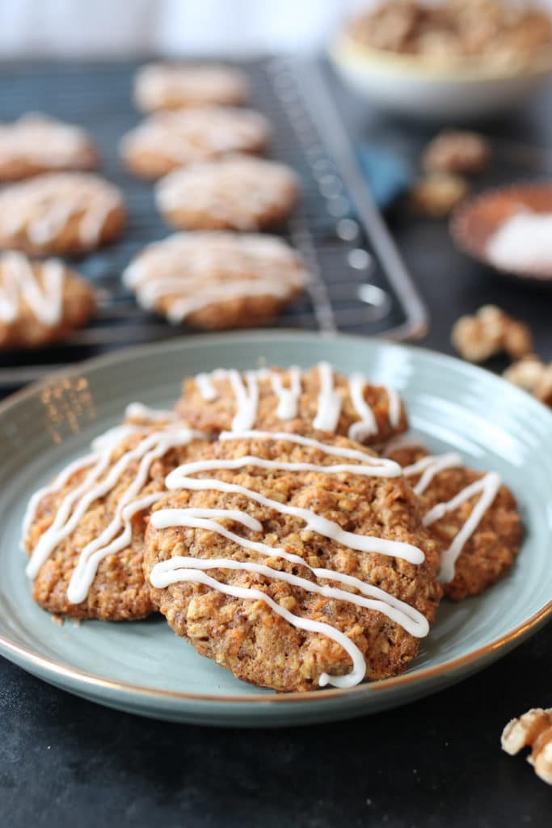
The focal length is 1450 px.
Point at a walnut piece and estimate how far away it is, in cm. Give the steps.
Location: (490, 335)
Endpoints: (451, 334), (532, 337)
Size in pixels = √((532 − 451)² + (337 − 334)²) = 81 px
Actual size ≈ 2.9 cm
Depth = focal length × actual size ÷ size in pixels = 1450 × 2.9 ÷ 81 = 51.9 cm
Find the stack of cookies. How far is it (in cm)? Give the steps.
Location: (271, 528)
Endpoints: (27, 516), (520, 537)
Size in pixels = √((520 − 27)² + (537 − 516)²) = 493 px
Actual size ≈ 12.1 cm
Depth = focal length × actual size ÷ size in pixels = 1450 × 12.1 ÷ 493 = 35.6 cm
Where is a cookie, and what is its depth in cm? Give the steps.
Location: (293, 561)
Endpoints: (151, 514), (435, 609)
Size in pixels = √((435 − 151)² + (609 − 514)²) = 299 px
Actual size ≈ 7.0 cm
Depth = focal length × actual size ÷ size in pixels = 1450 × 7.0 ÷ 299 = 33.9 cm
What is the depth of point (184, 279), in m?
0.536
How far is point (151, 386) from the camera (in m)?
0.445
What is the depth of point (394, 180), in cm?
62.0
